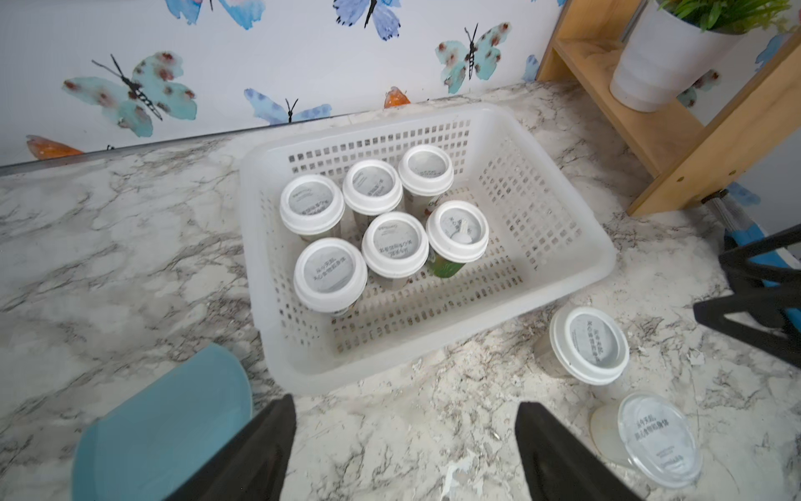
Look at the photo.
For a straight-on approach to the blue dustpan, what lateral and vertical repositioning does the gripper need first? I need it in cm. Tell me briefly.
Just 24.2 cm left and 18.1 cm down.
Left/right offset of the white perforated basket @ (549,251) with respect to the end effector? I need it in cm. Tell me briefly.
17.1 cm right, approximately.
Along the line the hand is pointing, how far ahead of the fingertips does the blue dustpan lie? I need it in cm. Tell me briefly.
About 9.6 cm along the axis.
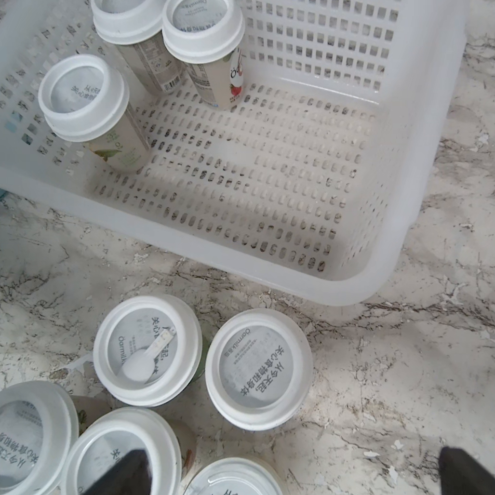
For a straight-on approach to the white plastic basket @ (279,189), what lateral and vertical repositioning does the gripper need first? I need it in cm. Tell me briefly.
Just 1.0 cm left and 2.5 cm up.
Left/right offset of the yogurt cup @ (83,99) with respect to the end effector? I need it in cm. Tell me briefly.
17.0 cm left, approximately.
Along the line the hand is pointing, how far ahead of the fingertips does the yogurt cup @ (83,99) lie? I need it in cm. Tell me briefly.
About 23.8 cm along the axis.
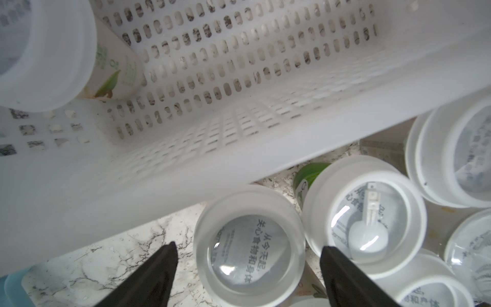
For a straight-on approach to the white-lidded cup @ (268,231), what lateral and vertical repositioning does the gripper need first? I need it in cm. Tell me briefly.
Just 1.2 cm right and 0.9 cm up.
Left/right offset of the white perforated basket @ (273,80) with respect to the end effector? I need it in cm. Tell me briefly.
2.3 cm right, approximately.
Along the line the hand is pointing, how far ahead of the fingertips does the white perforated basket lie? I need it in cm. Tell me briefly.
About 10.6 cm along the axis.
